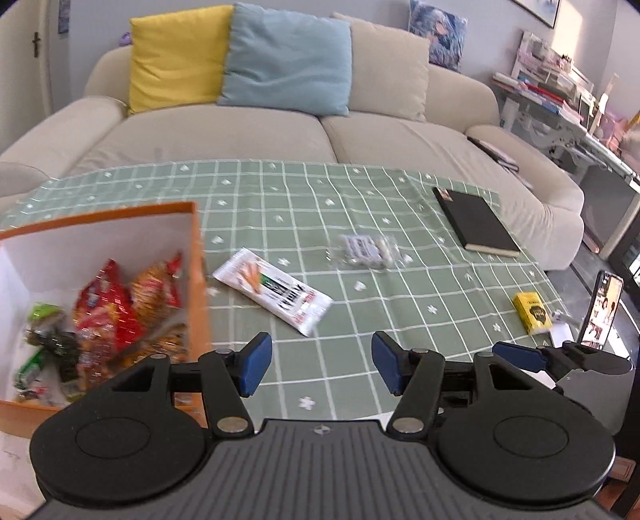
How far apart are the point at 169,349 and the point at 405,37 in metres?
1.310

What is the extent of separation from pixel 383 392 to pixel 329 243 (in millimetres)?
239

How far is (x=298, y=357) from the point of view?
12.22 inches

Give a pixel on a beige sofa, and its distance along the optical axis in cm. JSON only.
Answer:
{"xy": [279, 132], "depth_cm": 73.6}

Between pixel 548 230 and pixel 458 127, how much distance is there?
68.2 cm

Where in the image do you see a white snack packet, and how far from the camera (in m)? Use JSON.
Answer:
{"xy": [276, 289], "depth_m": 0.359}

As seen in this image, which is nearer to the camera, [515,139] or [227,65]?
[227,65]

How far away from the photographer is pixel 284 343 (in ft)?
1.051

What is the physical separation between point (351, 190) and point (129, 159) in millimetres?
522

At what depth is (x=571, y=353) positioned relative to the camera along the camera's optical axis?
15.5 centimetres

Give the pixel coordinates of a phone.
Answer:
(603, 310)

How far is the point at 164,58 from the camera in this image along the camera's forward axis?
750 millimetres

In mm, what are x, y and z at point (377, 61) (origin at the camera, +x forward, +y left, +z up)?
(916, -209, 775)

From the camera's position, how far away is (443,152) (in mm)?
818

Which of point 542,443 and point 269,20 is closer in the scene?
point 542,443

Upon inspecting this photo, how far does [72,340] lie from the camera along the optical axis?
23.5 centimetres

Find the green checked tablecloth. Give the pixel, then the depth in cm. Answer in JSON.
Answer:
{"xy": [320, 199], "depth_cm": 54.0}

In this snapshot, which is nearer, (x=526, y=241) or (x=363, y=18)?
(x=526, y=241)

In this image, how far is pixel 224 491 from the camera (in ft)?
0.134

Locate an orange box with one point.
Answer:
[198, 272]

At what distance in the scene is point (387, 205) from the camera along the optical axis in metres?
0.560

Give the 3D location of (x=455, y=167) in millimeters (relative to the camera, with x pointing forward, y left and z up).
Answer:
(772, -388, 292)
